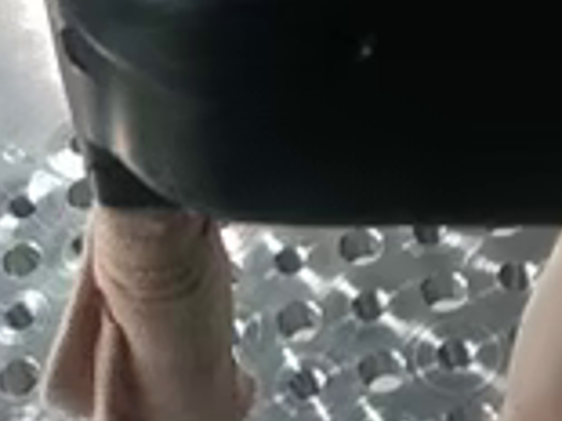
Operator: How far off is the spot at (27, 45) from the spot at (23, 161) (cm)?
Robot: I'd say 3.6 centimeters.
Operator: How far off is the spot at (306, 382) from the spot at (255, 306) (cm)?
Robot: I'd say 2.0 centimeters.
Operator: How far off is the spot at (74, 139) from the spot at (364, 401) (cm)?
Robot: I'd say 9.6 centimeters.
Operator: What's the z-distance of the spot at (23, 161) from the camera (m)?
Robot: I'd say 0.251 meters.
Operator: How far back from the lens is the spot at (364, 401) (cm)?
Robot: Around 19.8 centimeters.
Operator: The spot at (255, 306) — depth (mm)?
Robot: The camera is 215 millimeters from the spot at (255, 306).
